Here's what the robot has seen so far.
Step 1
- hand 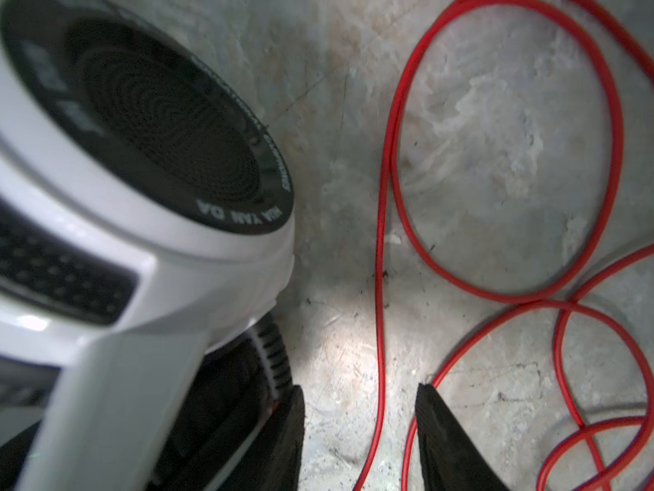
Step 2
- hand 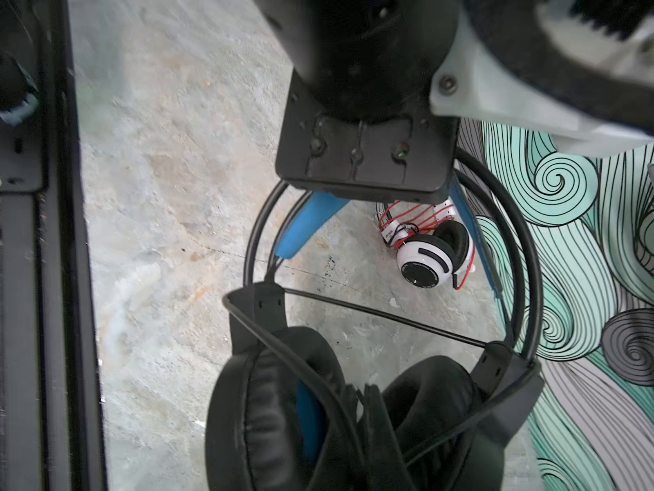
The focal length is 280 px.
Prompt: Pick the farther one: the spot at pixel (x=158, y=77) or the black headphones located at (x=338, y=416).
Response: The spot at pixel (x=158, y=77)

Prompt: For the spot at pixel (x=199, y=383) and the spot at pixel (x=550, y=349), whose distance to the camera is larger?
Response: The spot at pixel (x=550, y=349)

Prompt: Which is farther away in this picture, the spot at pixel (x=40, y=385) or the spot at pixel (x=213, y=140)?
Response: The spot at pixel (x=213, y=140)

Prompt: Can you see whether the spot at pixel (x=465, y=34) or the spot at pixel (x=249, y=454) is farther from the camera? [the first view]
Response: The spot at pixel (x=465, y=34)

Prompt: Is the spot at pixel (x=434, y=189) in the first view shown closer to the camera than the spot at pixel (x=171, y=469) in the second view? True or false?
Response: True

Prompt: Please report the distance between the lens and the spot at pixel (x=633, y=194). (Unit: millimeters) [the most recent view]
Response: About 420 millimeters

